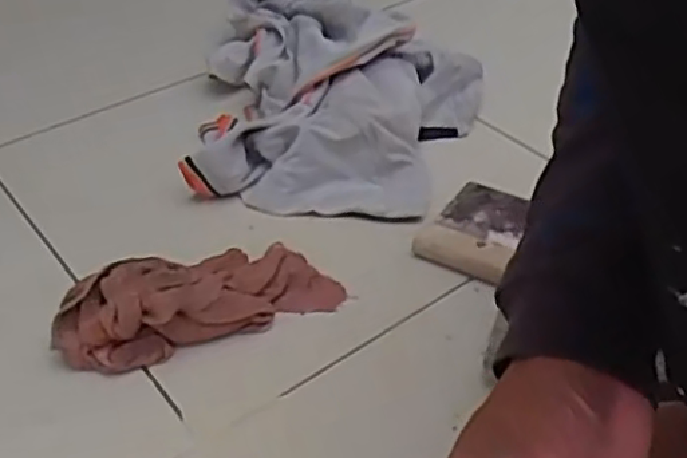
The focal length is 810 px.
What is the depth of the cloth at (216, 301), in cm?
56.7
